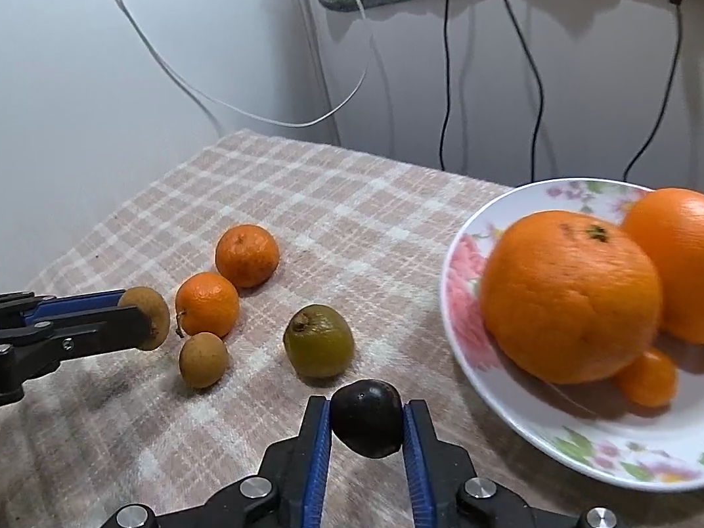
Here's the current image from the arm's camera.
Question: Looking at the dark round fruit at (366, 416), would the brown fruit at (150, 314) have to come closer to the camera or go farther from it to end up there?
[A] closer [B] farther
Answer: [A] closer

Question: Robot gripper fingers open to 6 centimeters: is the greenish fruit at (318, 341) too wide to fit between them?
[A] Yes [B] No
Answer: [B] No

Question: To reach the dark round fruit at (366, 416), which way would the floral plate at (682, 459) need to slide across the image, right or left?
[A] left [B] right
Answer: [A] left

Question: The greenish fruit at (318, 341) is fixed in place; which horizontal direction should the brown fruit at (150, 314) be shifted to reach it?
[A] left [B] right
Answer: [B] right

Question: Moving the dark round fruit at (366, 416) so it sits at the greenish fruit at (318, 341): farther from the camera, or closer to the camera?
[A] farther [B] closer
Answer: [A] farther

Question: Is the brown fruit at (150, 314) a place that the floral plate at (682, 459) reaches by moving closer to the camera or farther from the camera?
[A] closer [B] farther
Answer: [B] farther

